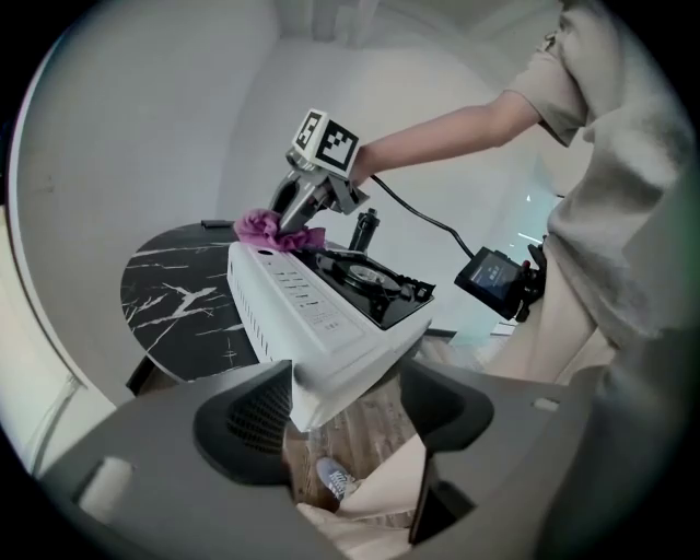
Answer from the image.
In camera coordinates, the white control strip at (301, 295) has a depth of 161 millimetres.
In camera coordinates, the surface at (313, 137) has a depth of 165 millimetres.
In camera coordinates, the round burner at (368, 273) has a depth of 320 millimetres.
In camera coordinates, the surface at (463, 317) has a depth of 1785 millimetres.
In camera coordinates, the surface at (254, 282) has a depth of 161 millimetres.
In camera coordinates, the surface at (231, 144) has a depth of 732 millimetres.
